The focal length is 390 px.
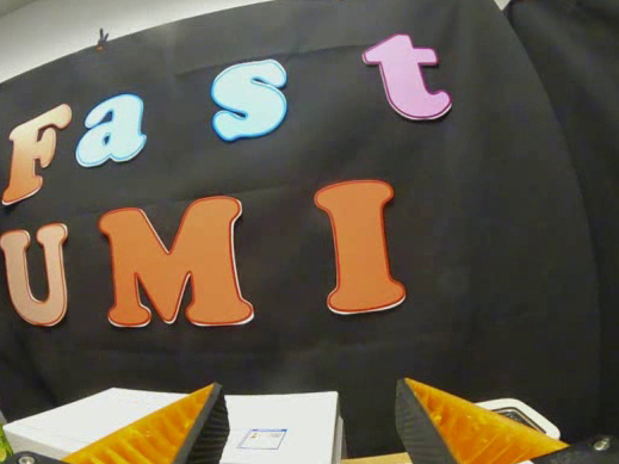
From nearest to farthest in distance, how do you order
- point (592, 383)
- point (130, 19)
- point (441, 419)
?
point (441, 419), point (592, 383), point (130, 19)

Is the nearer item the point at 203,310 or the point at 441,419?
the point at 441,419

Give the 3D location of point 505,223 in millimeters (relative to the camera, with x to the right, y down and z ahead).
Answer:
(406, -16, 717)

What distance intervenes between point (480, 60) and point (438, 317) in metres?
0.70

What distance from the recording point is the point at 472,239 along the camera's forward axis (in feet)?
2.37

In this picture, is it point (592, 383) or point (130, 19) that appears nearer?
point (592, 383)

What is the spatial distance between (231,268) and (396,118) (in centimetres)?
50.0

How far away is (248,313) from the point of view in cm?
72.8

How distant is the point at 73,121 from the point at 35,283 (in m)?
0.50

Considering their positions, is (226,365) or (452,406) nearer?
(452,406)

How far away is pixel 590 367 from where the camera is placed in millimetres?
620

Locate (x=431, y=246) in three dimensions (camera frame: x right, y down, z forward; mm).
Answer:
(241, 34, 726)

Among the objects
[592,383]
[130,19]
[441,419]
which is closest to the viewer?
[441,419]

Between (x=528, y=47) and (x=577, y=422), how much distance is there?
3.619 ft

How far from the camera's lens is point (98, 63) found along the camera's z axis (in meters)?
0.89

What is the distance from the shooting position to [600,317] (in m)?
0.64

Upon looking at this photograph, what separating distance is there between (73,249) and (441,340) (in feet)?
2.81

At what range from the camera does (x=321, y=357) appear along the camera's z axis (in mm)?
707

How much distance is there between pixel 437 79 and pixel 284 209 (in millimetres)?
499

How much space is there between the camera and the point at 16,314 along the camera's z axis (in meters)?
0.79

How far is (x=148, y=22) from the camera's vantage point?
145.6cm

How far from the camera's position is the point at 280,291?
0.73 m

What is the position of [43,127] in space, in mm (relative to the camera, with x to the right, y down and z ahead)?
(-765, -334, 860)
